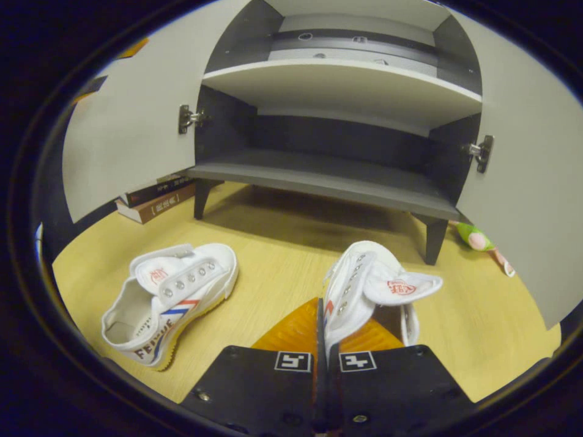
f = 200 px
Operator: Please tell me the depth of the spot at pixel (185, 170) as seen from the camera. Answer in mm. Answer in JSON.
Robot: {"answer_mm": 311}
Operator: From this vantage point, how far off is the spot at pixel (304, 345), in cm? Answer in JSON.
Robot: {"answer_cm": 8.2}
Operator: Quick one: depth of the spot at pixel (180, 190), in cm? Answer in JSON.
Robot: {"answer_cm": 45.2}
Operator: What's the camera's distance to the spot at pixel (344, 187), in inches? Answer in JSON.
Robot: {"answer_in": 9.7}
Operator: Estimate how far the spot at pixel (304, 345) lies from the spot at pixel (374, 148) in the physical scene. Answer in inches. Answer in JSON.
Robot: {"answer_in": 19.4}
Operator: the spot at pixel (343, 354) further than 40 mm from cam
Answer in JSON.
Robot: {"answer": true}
